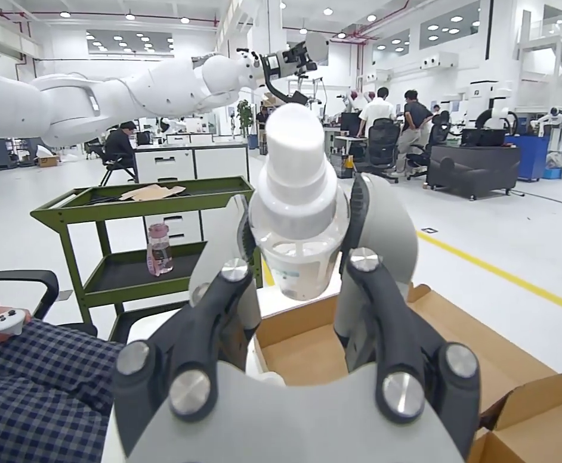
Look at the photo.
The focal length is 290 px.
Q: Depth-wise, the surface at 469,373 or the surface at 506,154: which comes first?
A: surface at 469,373
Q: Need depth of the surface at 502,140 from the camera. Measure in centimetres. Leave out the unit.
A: 269
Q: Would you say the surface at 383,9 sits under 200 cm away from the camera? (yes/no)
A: no
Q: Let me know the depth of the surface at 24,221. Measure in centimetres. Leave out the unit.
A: 313
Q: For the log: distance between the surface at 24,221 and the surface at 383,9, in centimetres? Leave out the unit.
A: 646
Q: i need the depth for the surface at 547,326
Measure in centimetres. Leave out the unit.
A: 119
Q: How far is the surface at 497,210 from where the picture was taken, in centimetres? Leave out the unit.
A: 252
